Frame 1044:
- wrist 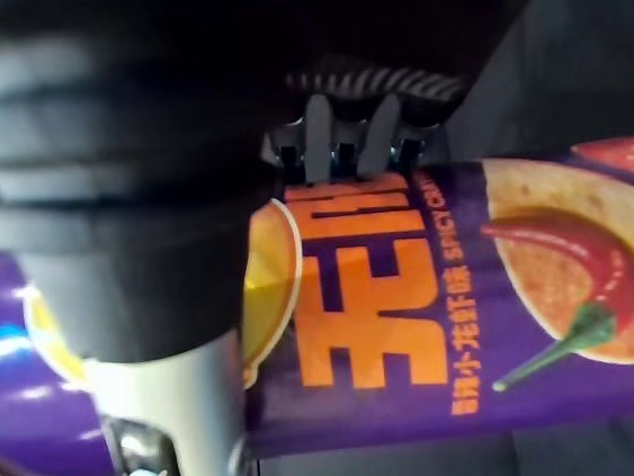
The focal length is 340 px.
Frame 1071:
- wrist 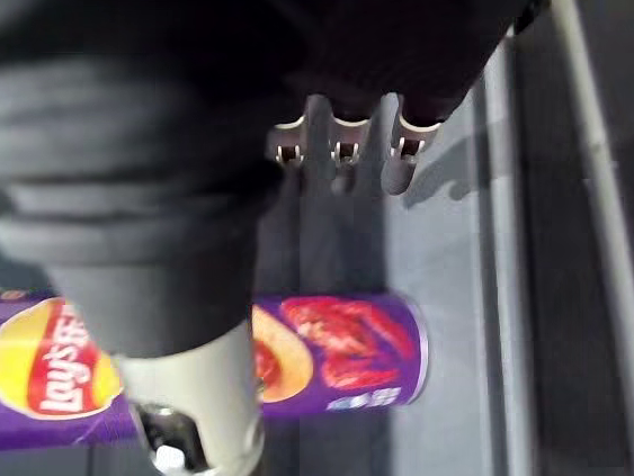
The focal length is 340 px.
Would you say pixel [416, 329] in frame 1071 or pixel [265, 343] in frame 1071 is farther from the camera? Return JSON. {"estimate": "pixel [416, 329] in frame 1071"}
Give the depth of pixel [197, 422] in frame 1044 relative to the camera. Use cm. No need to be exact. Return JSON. {"estimate_cm": 6}
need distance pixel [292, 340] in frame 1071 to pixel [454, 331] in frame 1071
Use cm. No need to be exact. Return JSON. {"estimate_cm": 8}
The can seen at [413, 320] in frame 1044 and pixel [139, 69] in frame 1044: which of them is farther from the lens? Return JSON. {"estimate": "can seen at [413, 320] in frame 1044"}
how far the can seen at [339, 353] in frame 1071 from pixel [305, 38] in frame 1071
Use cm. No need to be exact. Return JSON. {"estimate_cm": 14}
